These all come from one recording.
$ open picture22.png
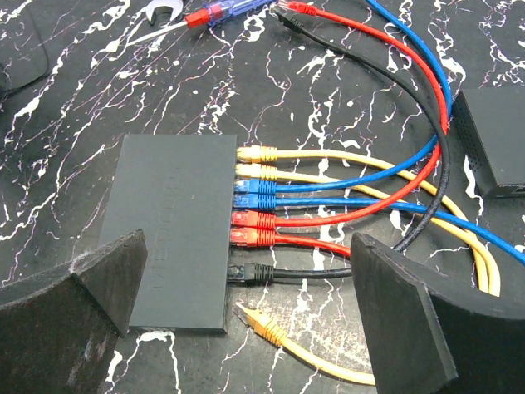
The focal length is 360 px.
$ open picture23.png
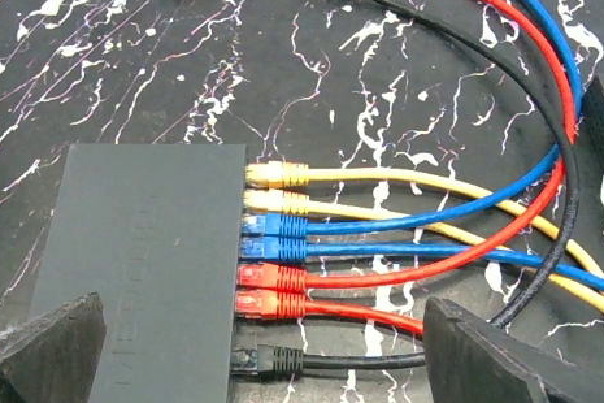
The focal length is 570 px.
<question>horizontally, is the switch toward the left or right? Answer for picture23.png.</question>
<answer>Left.</answer>
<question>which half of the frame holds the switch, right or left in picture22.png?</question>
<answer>Left.</answer>
